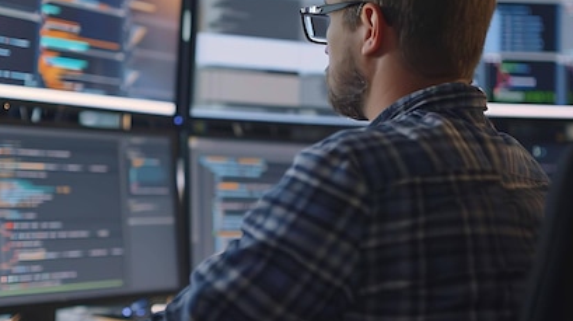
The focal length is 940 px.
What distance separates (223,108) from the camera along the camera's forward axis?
6.10ft

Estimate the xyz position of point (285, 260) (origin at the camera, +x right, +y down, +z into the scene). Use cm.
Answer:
(0, 9, 81)

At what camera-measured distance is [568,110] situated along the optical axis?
2052mm

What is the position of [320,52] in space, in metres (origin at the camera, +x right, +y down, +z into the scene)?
(0.07, -0.22, 1.94)

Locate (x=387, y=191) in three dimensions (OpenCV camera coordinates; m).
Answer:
(0.09, 0.03, 0.84)

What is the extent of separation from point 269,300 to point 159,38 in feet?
3.42

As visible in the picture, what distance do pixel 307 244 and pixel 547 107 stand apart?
4.47 ft

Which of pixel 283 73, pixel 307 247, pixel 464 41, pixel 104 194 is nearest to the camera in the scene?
pixel 307 247

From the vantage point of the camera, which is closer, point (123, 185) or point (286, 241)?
point (286, 241)

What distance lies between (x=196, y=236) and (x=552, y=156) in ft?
2.51

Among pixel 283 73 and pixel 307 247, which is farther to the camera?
pixel 283 73

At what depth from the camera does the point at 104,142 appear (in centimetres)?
161

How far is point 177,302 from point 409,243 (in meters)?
0.22

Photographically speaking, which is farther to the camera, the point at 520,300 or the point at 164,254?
the point at 164,254

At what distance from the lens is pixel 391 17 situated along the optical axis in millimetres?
1038

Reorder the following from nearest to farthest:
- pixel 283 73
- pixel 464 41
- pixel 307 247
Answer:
pixel 307 247, pixel 464 41, pixel 283 73

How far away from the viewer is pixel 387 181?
0.84 m

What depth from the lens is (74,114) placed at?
174 cm

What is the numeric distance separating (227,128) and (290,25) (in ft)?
1.40

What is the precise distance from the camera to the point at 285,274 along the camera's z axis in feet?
2.66

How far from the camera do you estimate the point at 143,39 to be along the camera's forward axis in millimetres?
1730

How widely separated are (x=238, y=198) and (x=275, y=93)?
23 cm

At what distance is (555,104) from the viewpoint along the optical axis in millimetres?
2047
